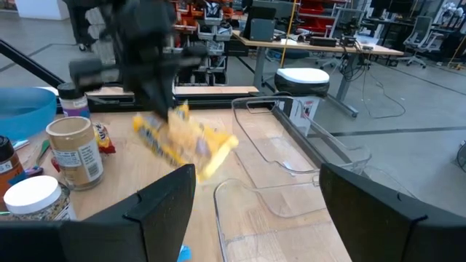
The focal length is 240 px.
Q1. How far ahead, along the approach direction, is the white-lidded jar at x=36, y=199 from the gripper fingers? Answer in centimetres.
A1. 11 cm

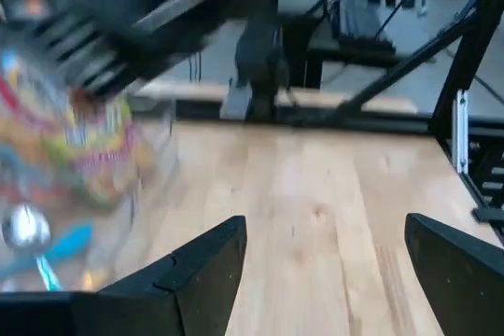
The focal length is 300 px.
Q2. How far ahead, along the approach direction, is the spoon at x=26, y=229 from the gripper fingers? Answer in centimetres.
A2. 20 cm

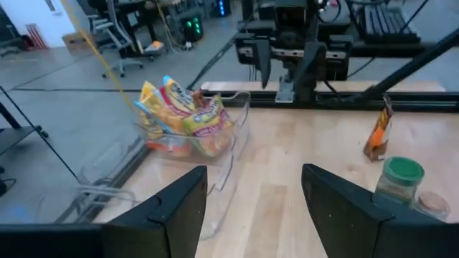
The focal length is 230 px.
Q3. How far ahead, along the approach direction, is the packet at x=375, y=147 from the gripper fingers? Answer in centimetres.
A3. 31 cm

